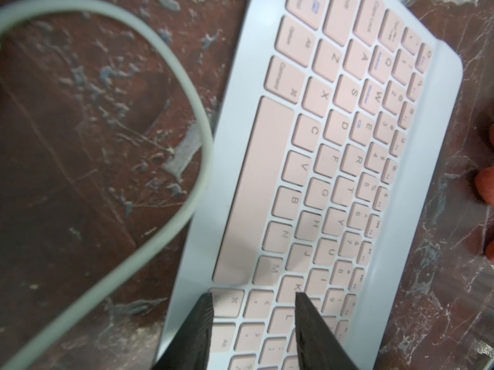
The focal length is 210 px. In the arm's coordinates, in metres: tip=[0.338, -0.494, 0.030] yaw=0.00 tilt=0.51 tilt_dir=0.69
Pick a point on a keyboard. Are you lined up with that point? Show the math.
Keyboard: pixel (343, 86)
Going straight down, the gripper lands at: (246, 290)
Gap right in the image ~ 0.055 m
Gap up in the image ~ 0.094 m
Image right, in the arm's axes = (cos(yaw), sin(yaw)) = (cos(0.00), sin(0.00)) = (1.000, 0.000)
Image up, in the arm's axes = (-sin(yaw), cos(yaw)) = (0.000, 1.000)
Move = gap right * image right + gap up * image up = 0.055 * (1.000, 0.000) + 0.094 * (0.000, 1.000) = (0.055, 0.094) m
Goal = tip + move = (0.338, -0.494) + (0.055, 0.094) = (0.393, -0.400) m
Length of the move = sqrt(0.055**2 + 0.094**2) = 0.109 m
Lined up (within 0.02 m)? 0.109 >= 0.02, so no
